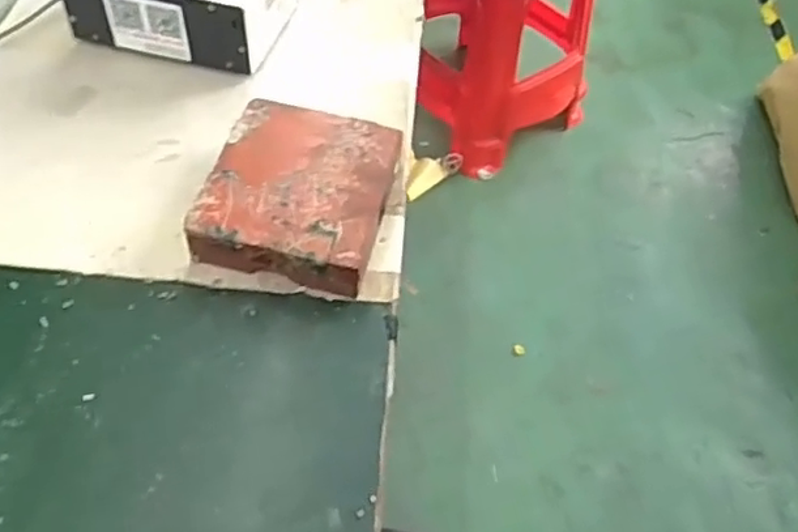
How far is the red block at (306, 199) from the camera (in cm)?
59.7
